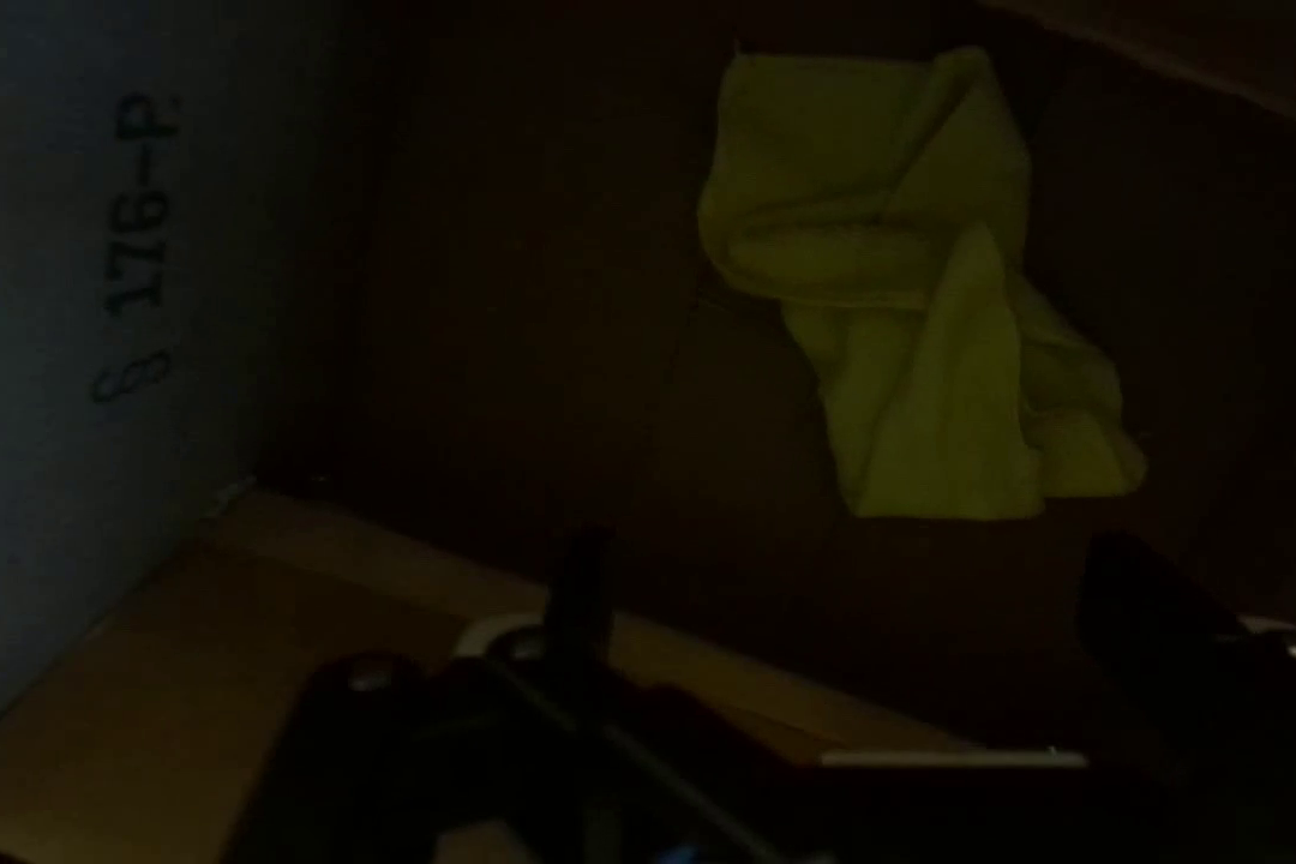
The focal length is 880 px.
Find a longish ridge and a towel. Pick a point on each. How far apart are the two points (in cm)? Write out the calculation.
Longish ridge: at (835, 255), depth ~ 37.8 cm
Towel: at (937, 330), depth ~ 36.8 cm
Offset in the image plane ~ 5.3 cm
Depth offset = 37.8 - 36.8 = 1.0 cm
Total distance = sqrt(offset in the image plane**2 + depth offset**2) = sqrt(5.3**2 + 1.0**2) = 5.4 cm
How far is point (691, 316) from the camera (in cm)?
43.4
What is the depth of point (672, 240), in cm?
42.1
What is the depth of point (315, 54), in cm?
33.7
